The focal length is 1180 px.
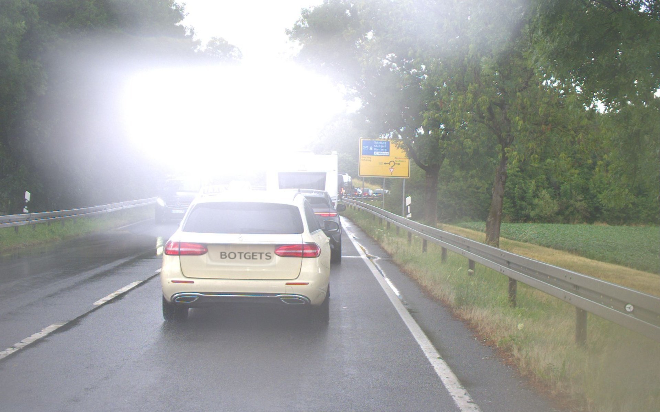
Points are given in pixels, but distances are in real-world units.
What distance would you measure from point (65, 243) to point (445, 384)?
25410mm

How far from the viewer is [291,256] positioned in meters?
12.0

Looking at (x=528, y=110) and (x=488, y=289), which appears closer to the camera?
(x=488, y=289)

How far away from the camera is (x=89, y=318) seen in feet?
43.8

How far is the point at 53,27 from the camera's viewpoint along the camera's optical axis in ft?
138

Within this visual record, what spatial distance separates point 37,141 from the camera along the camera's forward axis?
144 feet

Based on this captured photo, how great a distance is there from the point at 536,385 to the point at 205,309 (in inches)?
159

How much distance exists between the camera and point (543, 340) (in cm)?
1131

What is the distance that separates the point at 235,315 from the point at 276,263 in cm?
67

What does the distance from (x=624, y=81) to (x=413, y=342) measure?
6.66m

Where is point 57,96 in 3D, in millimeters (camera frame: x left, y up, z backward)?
(10128, 3934, -44153)

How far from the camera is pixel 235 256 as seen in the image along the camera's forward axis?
12.1 m

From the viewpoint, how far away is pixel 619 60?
658 inches

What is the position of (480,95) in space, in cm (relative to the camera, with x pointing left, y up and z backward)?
(-434, 302, -3352)

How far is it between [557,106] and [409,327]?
2607 cm

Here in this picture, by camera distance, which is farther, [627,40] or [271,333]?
[627,40]

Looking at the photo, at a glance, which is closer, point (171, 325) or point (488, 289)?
point (171, 325)

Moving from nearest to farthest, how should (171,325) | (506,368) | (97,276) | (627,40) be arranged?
(506,368), (171,325), (627,40), (97,276)

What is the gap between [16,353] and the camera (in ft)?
35.2

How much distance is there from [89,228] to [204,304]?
25407 millimetres

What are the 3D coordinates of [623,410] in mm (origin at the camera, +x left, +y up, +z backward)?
(-1946, -1362, -7744)

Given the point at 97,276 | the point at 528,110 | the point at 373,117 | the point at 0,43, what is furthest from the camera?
the point at 373,117

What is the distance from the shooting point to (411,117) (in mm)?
51459
